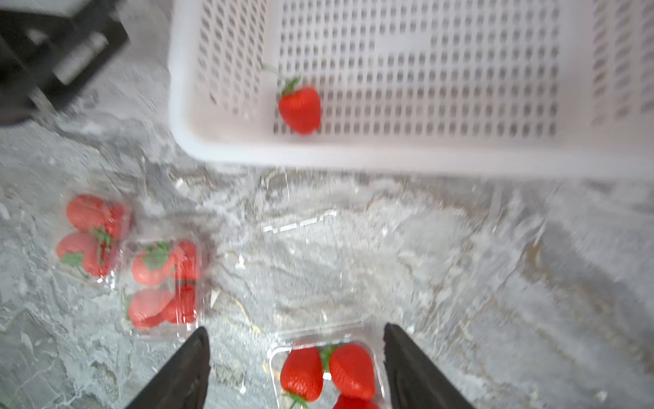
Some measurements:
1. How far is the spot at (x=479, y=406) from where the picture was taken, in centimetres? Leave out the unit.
24.1
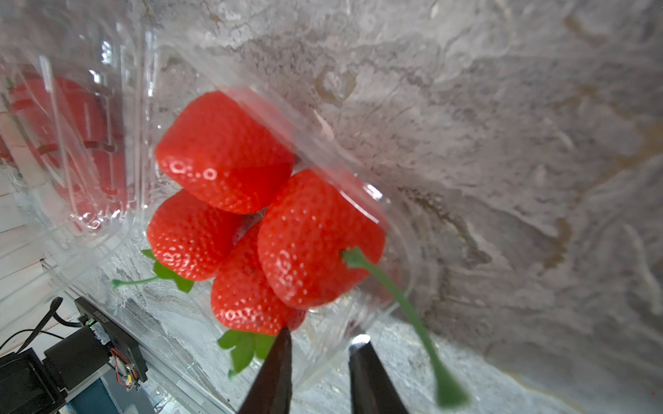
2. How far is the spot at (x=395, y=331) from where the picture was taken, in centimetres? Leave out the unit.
10.8
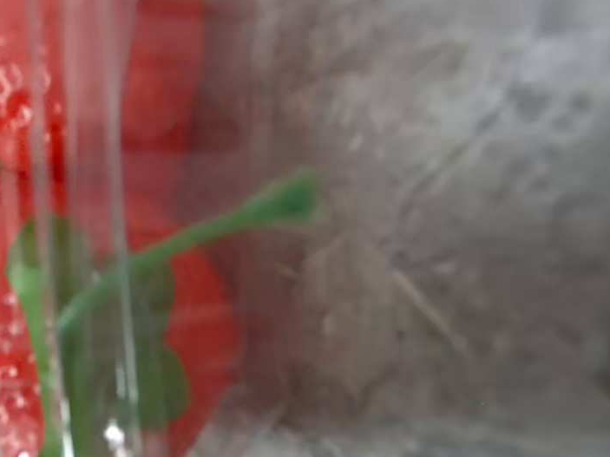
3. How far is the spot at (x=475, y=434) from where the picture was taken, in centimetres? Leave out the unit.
6.0
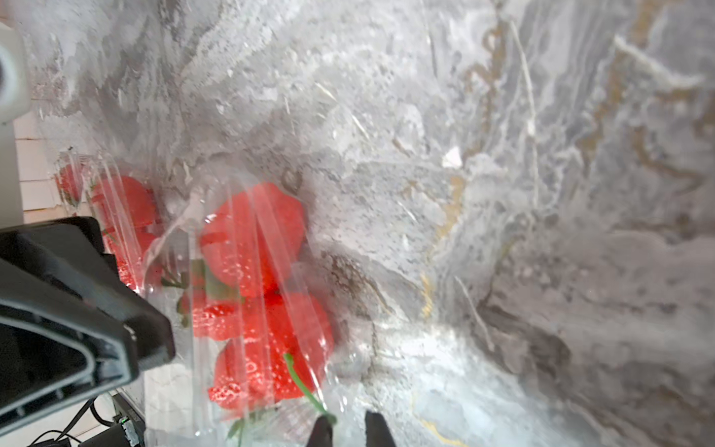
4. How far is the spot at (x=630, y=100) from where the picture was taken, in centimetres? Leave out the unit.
7.5
